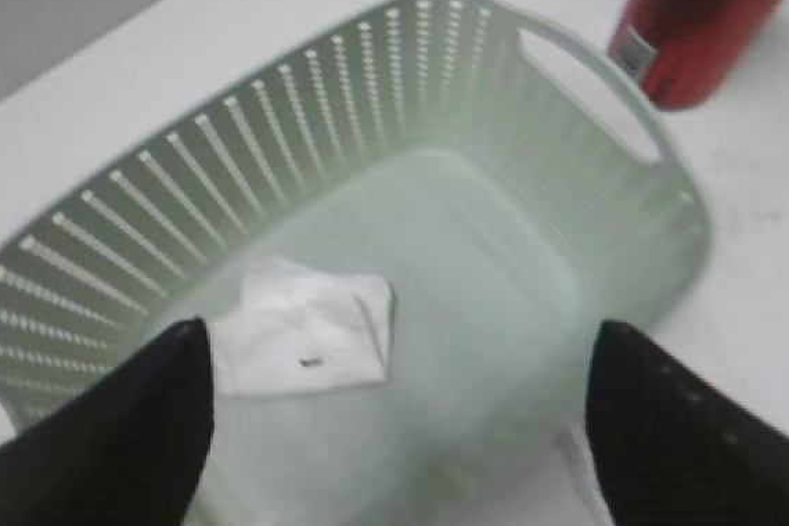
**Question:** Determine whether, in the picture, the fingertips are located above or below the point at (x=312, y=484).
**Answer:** above

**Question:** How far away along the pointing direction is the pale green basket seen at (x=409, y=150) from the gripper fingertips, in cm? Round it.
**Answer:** 21

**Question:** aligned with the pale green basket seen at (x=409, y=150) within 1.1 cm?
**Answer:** no

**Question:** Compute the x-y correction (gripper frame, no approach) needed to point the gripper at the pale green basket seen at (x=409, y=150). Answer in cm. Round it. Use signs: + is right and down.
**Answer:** (1, 2)

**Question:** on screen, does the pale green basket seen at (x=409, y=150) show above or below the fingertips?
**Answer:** above

